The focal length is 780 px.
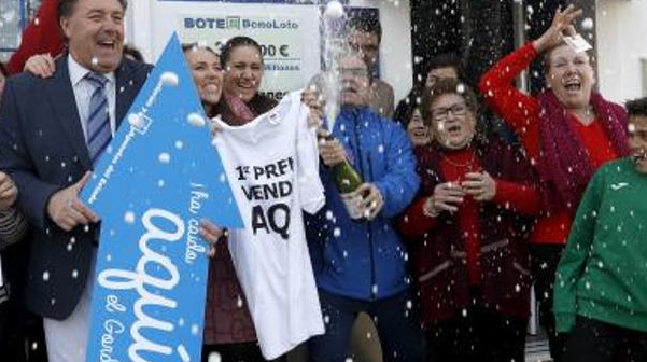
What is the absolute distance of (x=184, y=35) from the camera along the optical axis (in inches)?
183

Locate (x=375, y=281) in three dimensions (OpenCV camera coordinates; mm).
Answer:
(230, 463, 3652)

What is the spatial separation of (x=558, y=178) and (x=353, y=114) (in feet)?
3.19

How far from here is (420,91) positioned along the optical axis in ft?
14.8

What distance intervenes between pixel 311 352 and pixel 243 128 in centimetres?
108

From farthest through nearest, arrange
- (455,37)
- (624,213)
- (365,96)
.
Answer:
(455,37), (365,96), (624,213)

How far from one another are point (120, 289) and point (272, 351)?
2.38ft

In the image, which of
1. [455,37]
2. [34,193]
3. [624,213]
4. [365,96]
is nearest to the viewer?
[34,193]

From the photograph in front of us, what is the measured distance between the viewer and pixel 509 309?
366 centimetres

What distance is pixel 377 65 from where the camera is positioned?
5137 mm

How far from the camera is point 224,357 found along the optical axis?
3195 mm

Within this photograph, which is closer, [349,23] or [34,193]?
[34,193]

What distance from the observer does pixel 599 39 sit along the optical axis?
597 centimetres

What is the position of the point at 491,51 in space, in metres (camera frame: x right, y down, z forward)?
(1.28, -1.01, 6.25)

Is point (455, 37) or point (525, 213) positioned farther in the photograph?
point (455, 37)

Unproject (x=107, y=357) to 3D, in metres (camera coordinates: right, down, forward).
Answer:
(-0.78, 0.64, 2.75)

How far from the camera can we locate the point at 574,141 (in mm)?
3757

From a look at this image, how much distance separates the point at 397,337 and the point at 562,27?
63.5 inches

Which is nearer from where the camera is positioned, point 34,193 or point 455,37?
point 34,193

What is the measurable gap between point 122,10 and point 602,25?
413 cm

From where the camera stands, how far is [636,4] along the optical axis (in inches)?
238

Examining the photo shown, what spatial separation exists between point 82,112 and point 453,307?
6.19ft

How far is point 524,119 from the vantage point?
12.8 ft
